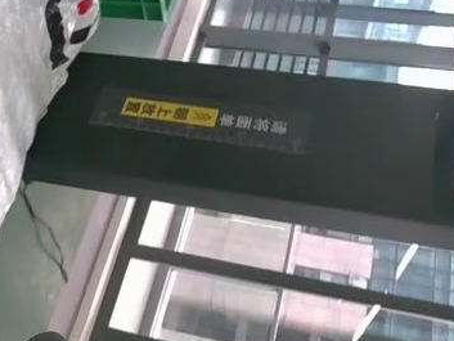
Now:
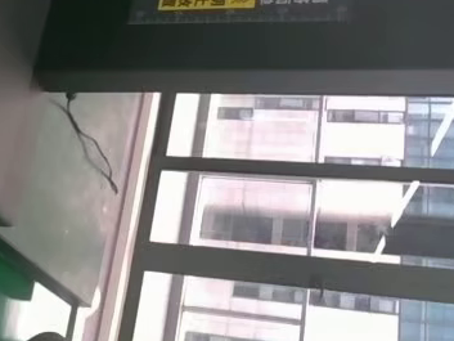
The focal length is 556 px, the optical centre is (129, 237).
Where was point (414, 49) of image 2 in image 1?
[367, 194]
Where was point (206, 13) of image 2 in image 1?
[167, 124]
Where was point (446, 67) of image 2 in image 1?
[396, 217]
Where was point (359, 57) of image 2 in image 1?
[312, 192]
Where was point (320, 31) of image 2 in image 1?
[278, 161]
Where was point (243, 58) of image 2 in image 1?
[199, 175]
